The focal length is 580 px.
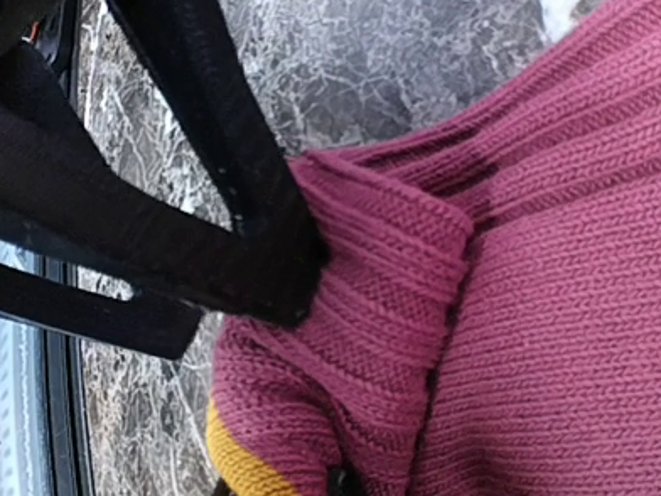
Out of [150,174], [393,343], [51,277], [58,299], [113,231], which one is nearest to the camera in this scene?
[113,231]

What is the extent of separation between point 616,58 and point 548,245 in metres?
0.027

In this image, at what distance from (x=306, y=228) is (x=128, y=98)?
0.159m

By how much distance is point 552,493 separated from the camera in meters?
0.073

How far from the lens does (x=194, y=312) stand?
0.412 feet

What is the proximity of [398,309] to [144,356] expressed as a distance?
11.3 centimetres

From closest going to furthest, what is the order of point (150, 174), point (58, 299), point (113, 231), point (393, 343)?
1. point (113, 231)
2. point (393, 343)
3. point (58, 299)
4. point (150, 174)

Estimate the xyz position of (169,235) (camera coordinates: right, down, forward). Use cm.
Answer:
(-2.0, -0.1, 7.1)

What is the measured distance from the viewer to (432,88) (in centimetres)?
10.9

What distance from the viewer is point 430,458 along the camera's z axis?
8.9 cm

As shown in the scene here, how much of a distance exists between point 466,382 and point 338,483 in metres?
0.025

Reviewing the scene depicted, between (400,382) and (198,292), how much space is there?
0.111 feet

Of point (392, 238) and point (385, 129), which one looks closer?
point (392, 238)

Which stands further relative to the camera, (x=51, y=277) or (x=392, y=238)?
(x=51, y=277)

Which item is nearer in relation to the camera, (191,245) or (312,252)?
(191,245)

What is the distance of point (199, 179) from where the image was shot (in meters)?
0.166

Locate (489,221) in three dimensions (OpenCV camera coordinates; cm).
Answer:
(2.5, -0.4, 8.8)

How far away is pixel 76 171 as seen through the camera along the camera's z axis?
0.060 meters

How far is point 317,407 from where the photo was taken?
0.089 metres

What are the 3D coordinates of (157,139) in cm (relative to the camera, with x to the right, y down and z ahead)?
(-6.0, -3.7, 19.2)

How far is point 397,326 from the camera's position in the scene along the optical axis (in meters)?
0.087

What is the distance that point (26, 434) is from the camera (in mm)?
242

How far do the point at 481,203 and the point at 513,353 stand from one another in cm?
2.4
